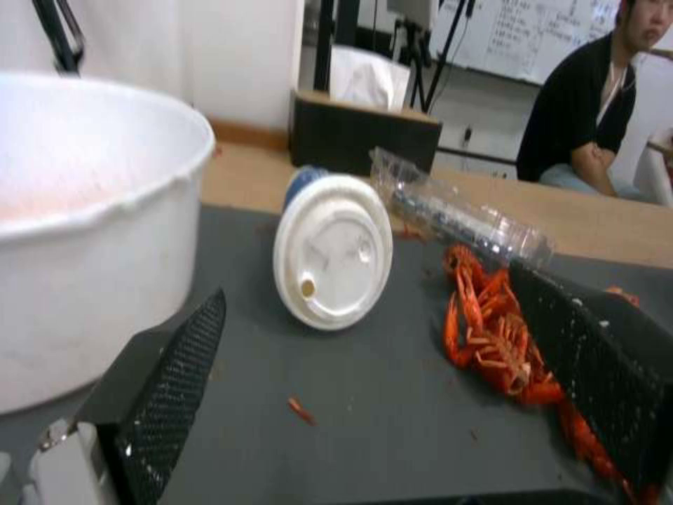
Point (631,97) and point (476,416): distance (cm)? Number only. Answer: 203.4
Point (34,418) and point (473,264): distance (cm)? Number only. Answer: 32.6
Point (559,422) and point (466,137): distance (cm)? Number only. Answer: 276.7
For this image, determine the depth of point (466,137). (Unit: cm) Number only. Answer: 273.2
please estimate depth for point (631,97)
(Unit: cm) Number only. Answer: 162.4
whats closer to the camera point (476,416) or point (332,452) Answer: point (332,452)
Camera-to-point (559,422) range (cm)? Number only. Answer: 24.2
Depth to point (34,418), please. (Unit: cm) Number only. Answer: 18.1
